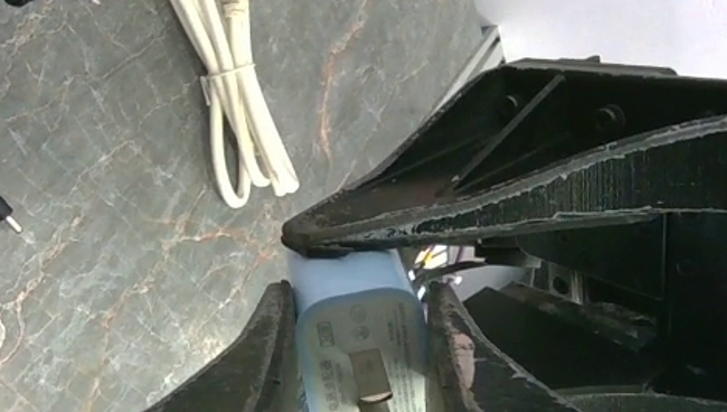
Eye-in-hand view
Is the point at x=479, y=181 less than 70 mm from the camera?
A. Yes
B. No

B

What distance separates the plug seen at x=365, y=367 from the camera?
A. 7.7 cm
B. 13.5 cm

B

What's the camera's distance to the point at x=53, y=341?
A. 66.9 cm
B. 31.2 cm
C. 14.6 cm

B

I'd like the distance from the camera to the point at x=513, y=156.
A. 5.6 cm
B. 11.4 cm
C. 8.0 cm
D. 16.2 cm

D

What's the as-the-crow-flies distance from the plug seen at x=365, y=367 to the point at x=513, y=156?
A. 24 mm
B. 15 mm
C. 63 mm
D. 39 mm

C

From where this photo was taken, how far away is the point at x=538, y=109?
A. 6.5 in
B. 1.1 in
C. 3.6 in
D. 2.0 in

A

